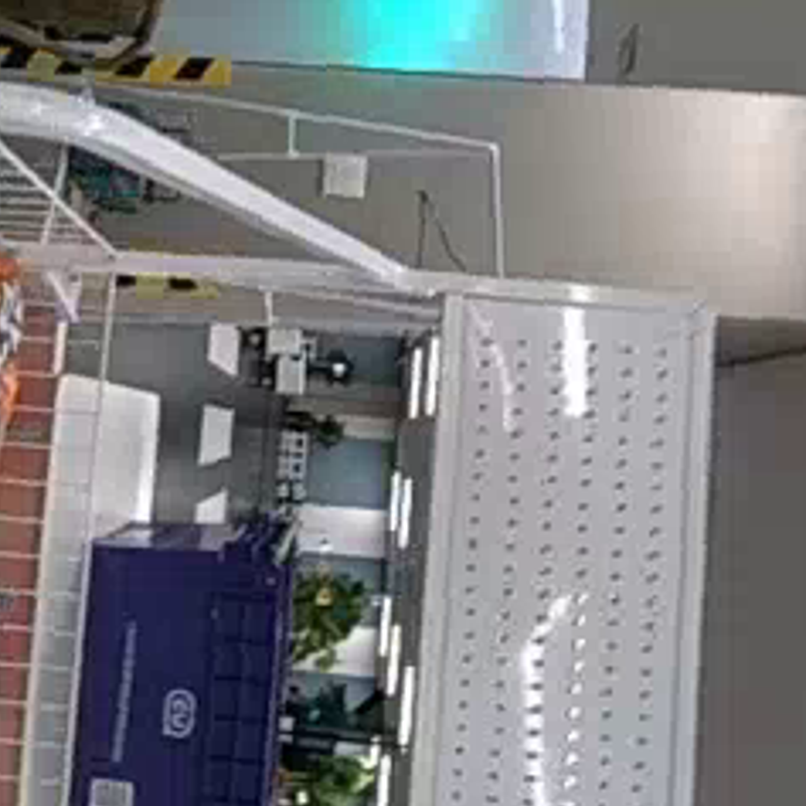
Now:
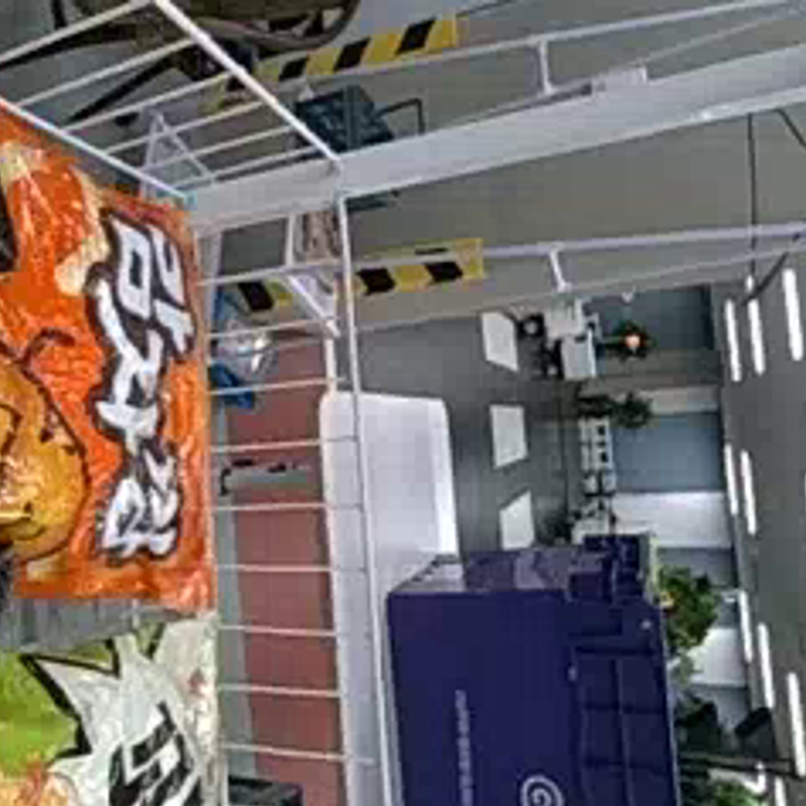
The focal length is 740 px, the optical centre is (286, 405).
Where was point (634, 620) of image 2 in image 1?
[262, 577]
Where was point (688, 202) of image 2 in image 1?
hidden
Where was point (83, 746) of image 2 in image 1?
out of view
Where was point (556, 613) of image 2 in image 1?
[209, 569]
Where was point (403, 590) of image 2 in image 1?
[103, 541]
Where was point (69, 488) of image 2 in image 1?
out of view
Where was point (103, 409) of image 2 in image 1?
out of view
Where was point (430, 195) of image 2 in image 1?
[181, 213]
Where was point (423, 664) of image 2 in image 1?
[105, 602]
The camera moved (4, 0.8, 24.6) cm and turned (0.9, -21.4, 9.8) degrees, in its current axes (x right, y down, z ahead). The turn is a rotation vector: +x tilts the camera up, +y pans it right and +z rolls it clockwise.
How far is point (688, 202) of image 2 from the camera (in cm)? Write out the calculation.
Match in image 1: hidden, so can't triangulate
Estimated depth ≈ 172.3 cm
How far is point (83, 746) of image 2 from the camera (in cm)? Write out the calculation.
Match in image 1: out of view, so can't triangulate
Estimated depth ≈ 22.8 cm
